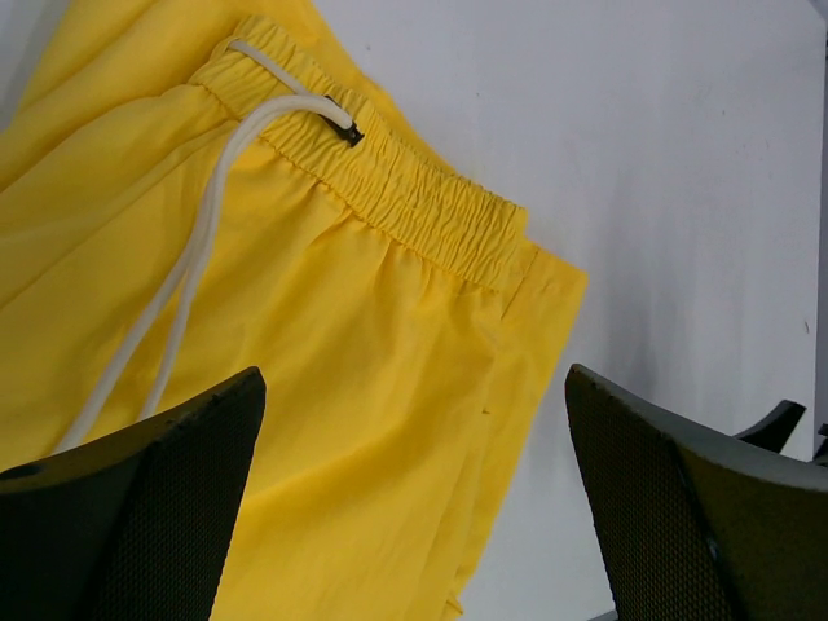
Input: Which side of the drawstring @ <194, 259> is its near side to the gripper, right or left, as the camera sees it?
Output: right
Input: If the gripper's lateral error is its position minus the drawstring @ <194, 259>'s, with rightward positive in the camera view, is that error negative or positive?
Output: positive
